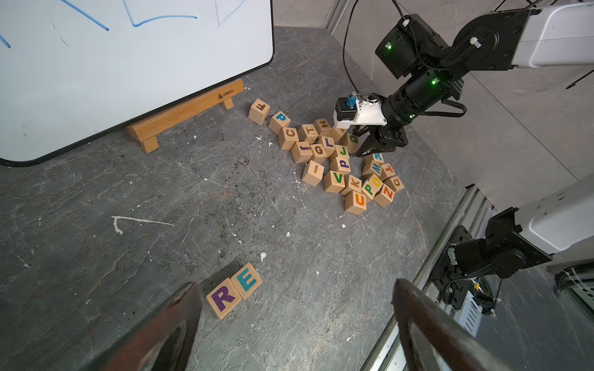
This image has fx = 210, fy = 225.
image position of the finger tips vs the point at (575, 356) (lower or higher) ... higher
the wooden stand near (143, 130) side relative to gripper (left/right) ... left
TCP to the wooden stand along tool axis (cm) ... 20.0
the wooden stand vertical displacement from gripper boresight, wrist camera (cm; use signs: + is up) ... 1.8
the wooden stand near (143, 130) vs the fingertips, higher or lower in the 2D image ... higher
